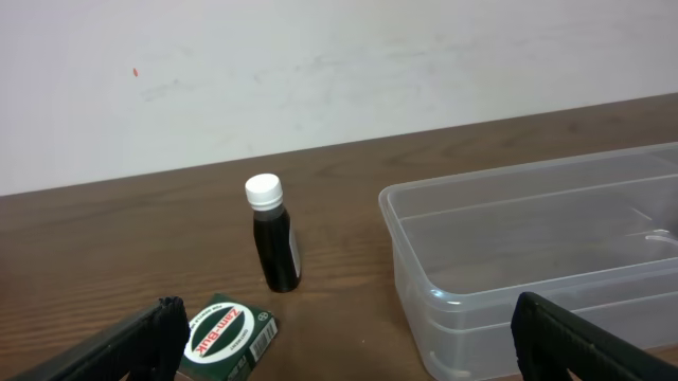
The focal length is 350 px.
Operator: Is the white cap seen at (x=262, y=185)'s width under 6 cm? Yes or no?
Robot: yes
